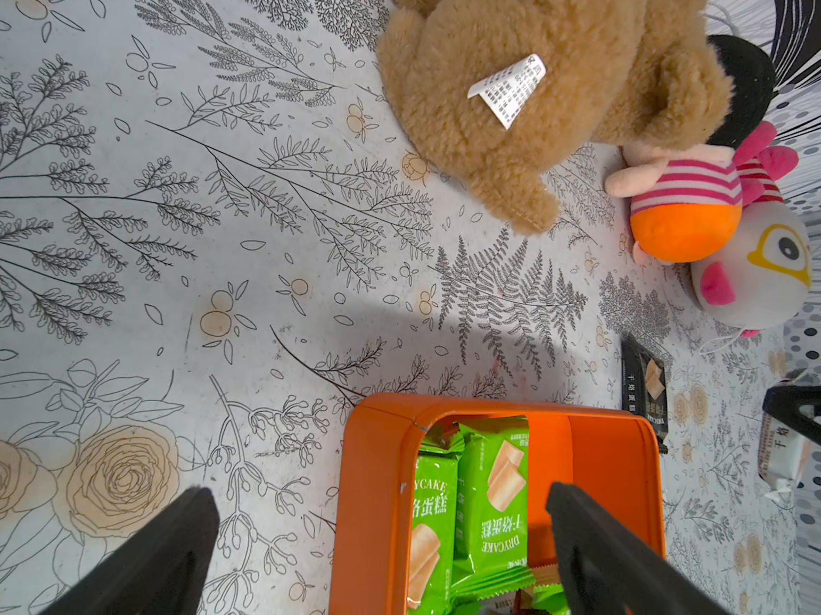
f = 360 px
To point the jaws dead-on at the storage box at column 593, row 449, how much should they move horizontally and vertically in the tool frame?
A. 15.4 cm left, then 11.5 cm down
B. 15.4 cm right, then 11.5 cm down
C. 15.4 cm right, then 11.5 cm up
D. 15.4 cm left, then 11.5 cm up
B
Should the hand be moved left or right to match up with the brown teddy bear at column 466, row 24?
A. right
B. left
A
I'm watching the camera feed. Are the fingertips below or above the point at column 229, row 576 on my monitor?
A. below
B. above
B
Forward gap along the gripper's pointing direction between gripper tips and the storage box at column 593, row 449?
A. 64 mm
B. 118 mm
B
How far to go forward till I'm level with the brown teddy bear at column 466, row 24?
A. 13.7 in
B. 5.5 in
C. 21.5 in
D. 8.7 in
B
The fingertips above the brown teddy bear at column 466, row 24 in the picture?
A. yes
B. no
B
